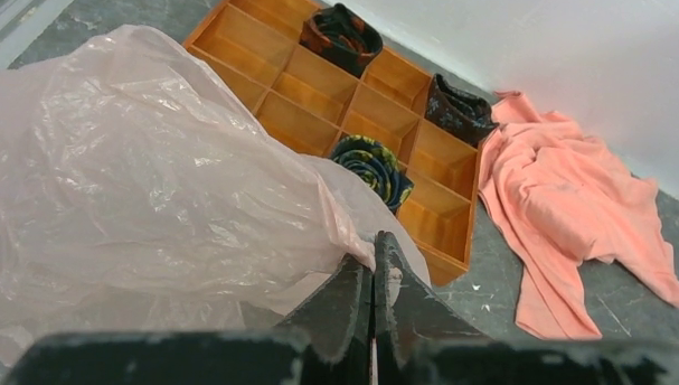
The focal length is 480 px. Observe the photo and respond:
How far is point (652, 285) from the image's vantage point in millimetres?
670

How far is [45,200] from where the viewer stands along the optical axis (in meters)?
0.165

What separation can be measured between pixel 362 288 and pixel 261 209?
70mm

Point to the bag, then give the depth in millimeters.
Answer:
[102, 184], 166 millimeters

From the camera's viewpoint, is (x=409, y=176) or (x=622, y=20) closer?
(x=409, y=176)

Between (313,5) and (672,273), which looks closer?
(313,5)

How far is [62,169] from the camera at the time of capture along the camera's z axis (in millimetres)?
165

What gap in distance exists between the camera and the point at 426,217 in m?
0.550

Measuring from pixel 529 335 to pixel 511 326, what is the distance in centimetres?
2.5

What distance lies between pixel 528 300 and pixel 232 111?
483 millimetres

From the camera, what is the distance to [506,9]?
66.7 centimetres

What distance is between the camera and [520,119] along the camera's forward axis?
734 mm

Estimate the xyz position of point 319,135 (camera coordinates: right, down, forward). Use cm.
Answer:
(-2.0, -5.9, 50.7)

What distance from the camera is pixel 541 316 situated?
54.8cm

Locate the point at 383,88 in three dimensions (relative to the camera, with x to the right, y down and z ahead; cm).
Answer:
(5.8, -13.6, 62.8)

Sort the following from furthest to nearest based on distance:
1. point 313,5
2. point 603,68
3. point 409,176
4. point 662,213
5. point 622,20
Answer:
point 662,213
point 603,68
point 622,20
point 313,5
point 409,176

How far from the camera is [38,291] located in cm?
16.9

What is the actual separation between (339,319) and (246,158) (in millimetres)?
95
